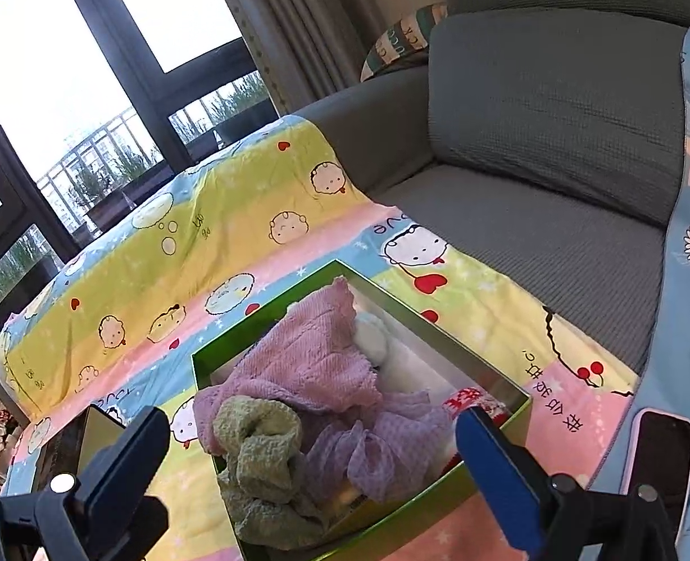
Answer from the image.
Input: Say which is more distant from the camera: the point at column 267, row 202 or the lilac cloth seen at column 382, row 439.
Output: Of the pair the point at column 267, row 202 and the lilac cloth seen at column 382, row 439, the one farther out is the point at column 267, row 202.
Input: Any idea how far the point at column 171, row 501 is from the pink towel seen at column 315, row 349? Roughly is fine.
Output: The actual distance between the point at column 171, row 501 and the pink towel seen at column 315, row 349 is close to 10 inches.
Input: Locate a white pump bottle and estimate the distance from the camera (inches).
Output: I don't see a white pump bottle.
Input: Point to the green open box.
Output: column 388, row 540
